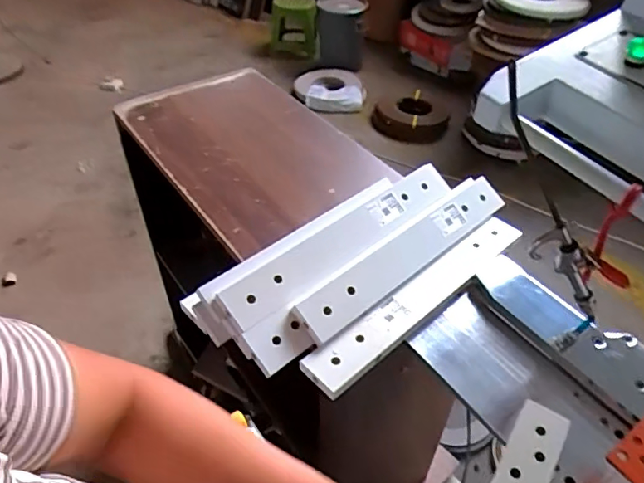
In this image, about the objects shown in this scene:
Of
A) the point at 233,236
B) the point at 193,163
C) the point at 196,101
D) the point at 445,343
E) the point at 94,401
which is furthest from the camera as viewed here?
the point at 196,101

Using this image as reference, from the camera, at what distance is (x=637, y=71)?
57.3 cm

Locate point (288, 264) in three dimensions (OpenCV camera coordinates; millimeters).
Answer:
(-44, 30, 674)

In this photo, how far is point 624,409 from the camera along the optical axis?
1.953 feet

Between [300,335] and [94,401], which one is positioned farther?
[300,335]

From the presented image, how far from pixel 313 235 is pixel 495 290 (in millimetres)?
271

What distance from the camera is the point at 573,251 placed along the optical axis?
540 millimetres

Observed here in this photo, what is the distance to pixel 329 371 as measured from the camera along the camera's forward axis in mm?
620

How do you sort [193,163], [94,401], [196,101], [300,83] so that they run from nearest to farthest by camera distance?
[94,401], [193,163], [196,101], [300,83]

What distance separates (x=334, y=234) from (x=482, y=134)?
188.6cm

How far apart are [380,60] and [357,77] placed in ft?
0.693

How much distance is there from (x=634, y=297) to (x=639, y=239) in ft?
0.798

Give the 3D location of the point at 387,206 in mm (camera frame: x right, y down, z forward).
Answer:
(98, -53, 769)

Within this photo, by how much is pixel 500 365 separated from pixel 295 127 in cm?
65.9

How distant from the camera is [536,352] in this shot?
675mm

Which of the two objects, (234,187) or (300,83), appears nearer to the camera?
(234,187)

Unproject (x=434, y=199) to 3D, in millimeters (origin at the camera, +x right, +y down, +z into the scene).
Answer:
(176, -66, 798)

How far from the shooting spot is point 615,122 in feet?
1.958

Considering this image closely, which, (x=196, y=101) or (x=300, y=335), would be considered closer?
(x=300, y=335)

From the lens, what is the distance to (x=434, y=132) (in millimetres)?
2573

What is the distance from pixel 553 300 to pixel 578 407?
149 millimetres

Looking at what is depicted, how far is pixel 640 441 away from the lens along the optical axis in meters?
0.493

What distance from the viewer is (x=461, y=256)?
75.5cm
